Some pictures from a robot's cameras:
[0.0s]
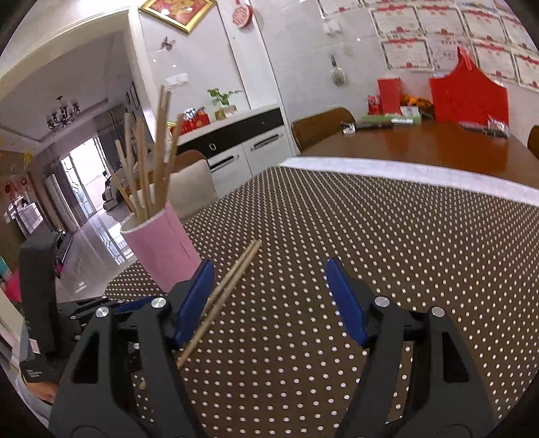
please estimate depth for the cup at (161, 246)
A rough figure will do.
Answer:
About 21 centimeters
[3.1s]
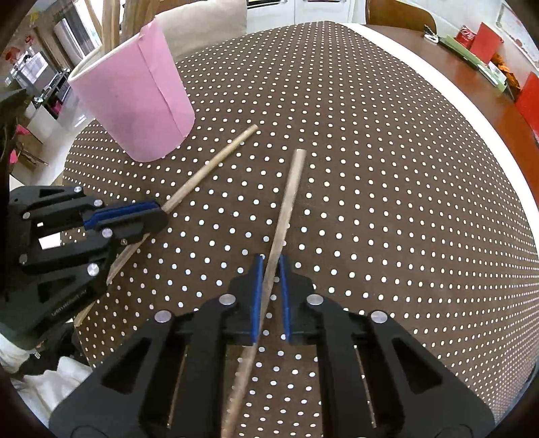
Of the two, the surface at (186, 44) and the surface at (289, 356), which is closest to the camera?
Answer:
The surface at (289, 356)
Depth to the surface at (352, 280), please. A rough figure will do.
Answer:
About 11 centimeters
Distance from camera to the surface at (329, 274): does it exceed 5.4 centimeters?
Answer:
Yes
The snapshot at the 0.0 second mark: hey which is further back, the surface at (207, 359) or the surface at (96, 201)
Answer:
The surface at (96, 201)
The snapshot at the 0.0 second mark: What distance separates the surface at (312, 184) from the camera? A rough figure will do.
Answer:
About 40 centimeters
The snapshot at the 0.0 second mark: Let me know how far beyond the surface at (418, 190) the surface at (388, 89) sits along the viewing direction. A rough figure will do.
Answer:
About 47 centimeters
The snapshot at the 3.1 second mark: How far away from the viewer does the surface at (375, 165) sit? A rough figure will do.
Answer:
About 14 centimeters
